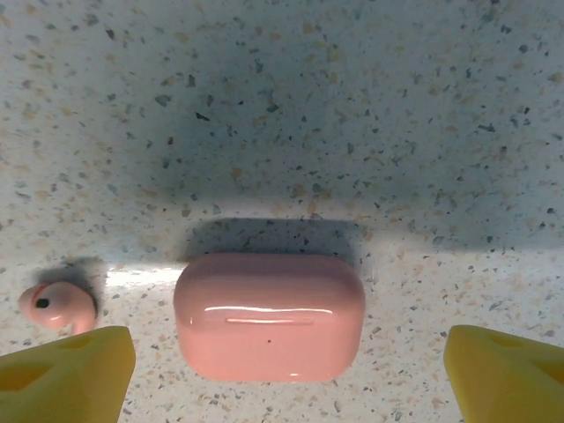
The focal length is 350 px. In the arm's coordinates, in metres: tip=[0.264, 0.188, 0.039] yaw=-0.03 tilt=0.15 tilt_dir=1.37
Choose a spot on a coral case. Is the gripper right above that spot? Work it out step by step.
Coral case: pixel (269, 315)
Where the gripper would land: (287, 320)
Gap right in the picture ≈ -0.005 m
Gap up in the picture ≈ 0.002 m
Picture right, in the arm's axes = (cos(yaw), sin(yaw)) = (cos(-0.03), sin(-0.03)) = (1.000, -0.030)
Picture up, in the arm's axes = (-sin(yaw), cos(yaw)) = (0.030, 1.000)
Move = gap right × picture right + gap up × picture up = -0.005 × (1.000, -0.030) + 0.002 × (0.030, 1.000) = (-0.005, 0.002) m
Goal = tip + move = (0.264, 0.188) + (-0.005, 0.002) = (0.259, 0.190) m
Length of the move = √((-0.005)² + 0.002²) = 0.005 m
Lined up (within 0.02 m)? 0.005 < 0.02, so yes
